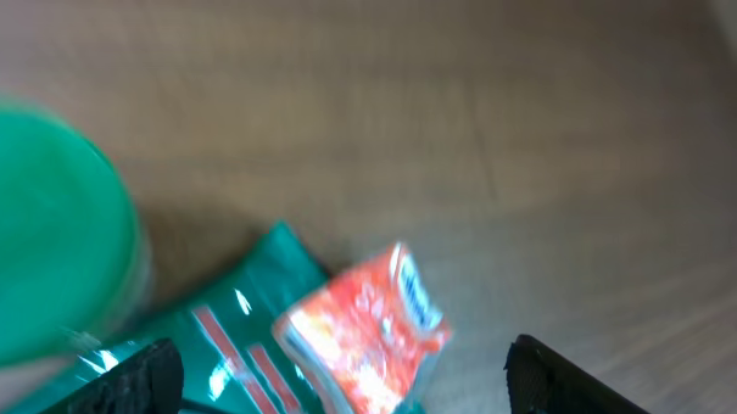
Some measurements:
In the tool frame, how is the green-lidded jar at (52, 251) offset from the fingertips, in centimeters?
It's 7.4 centimeters to the left, 2.2 centimeters up and 1.4 centimeters forward.
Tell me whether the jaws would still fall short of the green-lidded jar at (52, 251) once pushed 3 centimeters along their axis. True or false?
false
